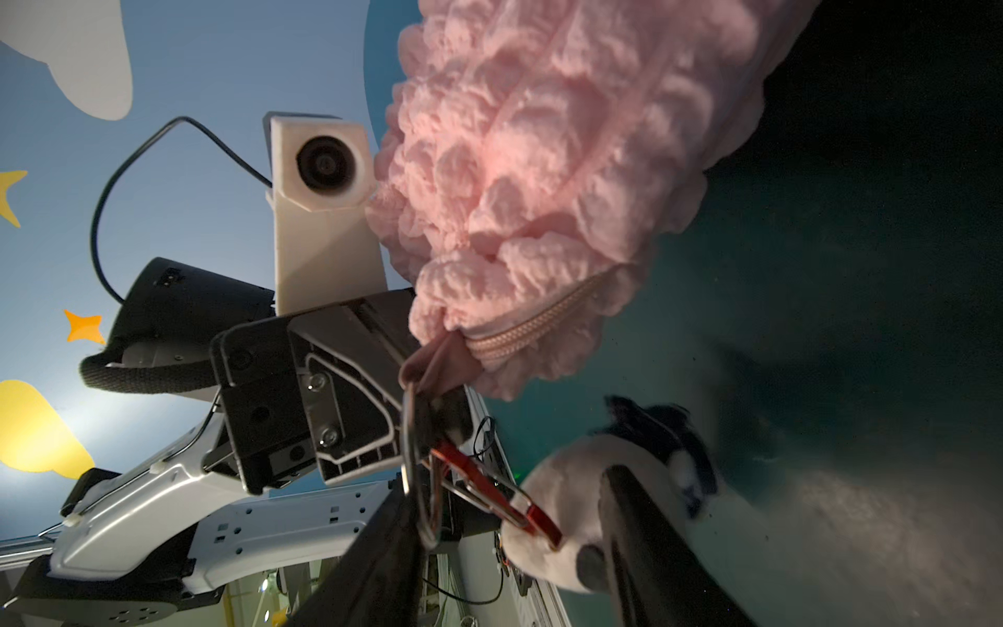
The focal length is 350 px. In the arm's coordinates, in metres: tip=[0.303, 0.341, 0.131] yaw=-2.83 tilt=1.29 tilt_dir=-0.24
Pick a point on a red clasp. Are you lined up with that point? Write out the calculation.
Red clasp: at (488, 484)
Spot straight below the gripper: (813, 450)
Error right in the image ≈ -0.018 m
Error up in the image ≈ -0.003 m
Image right, in the arm's axes = (cos(yaw), sin(yaw)) = (cos(-2.83), sin(-2.83)) = (-0.952, -0.307)
Image up, in the arm's axes = (-sin(yaw), cos(yaw)) = (0.307, -0.952)
Move = error right · image right + error up · image up = -0.018 · (-0.952, -0.307) + (-0.003) · (0.307, -0.952) = (0.016, 0.008) m
New position = tip + move = (0.303, 0.341) + (0.016, 0.008) = (0.319, 0.349) m
Length of the move = √(0.016² + 0.008²) = 0.018 m
Lined up (within 0.02 m)? 0.018 < 0.02, so yes
